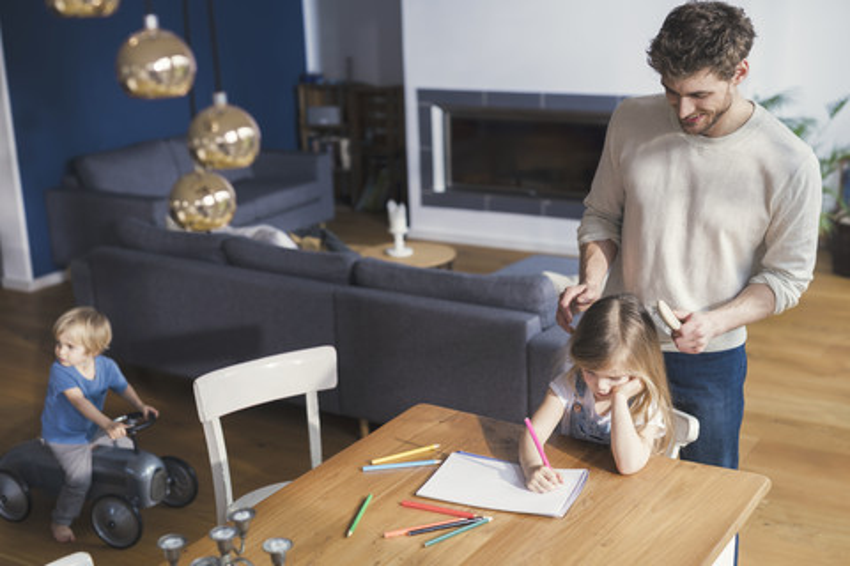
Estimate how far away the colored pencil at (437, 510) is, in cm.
196.2
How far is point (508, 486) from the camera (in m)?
2.03
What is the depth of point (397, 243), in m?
5.57
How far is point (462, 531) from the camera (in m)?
1.88
